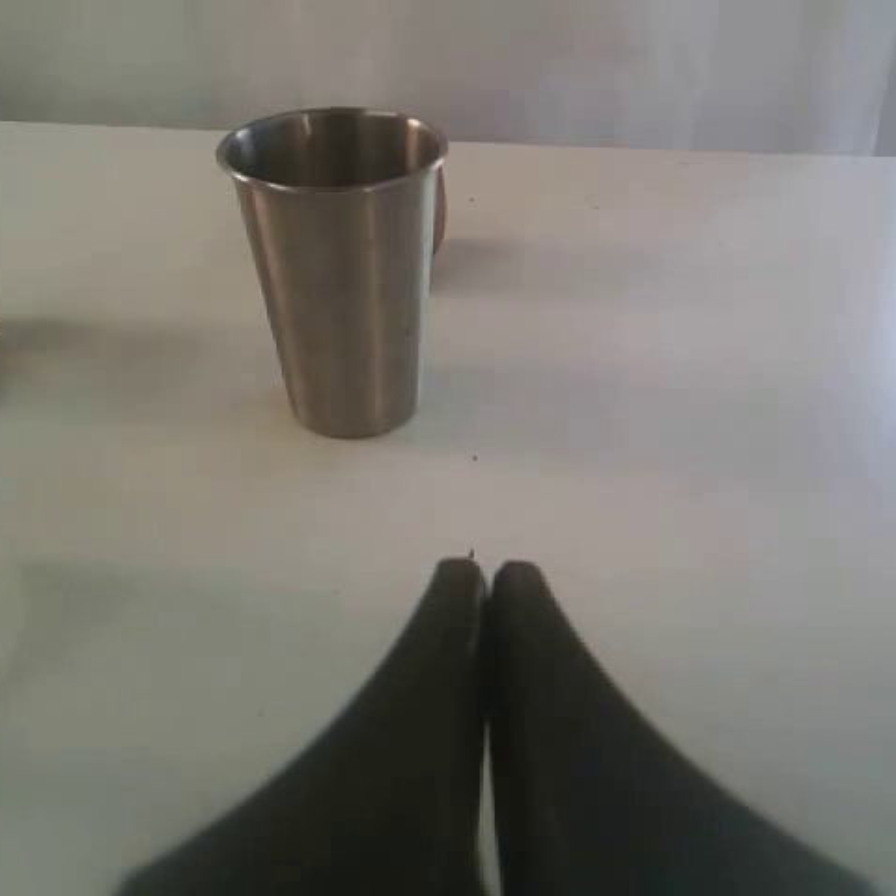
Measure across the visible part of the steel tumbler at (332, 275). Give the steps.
True size: about 14.0 cm
Opposite edges: (332, 109), (332, 437)
Apparent size = 437 - 109 = 328 px
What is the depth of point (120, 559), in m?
0.346
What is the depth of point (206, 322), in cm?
49.4
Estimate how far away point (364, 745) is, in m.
0.075
